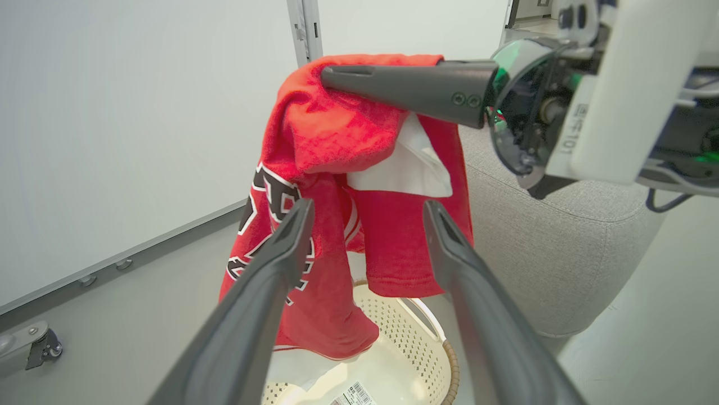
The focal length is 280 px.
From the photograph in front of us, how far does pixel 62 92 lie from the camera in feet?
1.546

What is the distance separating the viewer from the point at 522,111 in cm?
10.0

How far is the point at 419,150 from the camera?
0.139 metres

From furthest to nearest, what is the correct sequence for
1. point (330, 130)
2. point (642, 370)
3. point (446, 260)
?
point (642, 370) → point (330, 130) → point (446, 260)

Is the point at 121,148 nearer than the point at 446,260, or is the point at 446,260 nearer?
the point at 446,260

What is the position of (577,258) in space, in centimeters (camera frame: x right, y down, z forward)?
(28.8, 8.7, 36.0)

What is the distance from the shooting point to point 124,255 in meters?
0.670

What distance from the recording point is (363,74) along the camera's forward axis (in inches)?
5.20

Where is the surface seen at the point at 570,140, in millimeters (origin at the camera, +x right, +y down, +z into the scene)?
(66, -17, 86)

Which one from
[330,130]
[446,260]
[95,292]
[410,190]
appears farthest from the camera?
[95,292]

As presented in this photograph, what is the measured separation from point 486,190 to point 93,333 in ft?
2.832

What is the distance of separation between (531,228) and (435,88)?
353 mm

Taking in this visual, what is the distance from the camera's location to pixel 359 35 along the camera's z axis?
810 mm

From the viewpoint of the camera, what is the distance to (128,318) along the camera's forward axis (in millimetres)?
604

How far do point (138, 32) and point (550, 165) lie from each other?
0.706m

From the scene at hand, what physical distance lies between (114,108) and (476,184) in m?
0.705

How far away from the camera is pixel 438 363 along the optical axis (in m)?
0.425

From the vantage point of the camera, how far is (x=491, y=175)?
43.3 cm

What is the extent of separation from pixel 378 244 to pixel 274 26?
68.5 cm

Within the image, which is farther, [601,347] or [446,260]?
[601,347]

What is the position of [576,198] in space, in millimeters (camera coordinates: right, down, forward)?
(293, 7, 369)

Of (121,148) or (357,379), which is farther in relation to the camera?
(121,148)

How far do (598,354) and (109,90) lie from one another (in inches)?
42.79
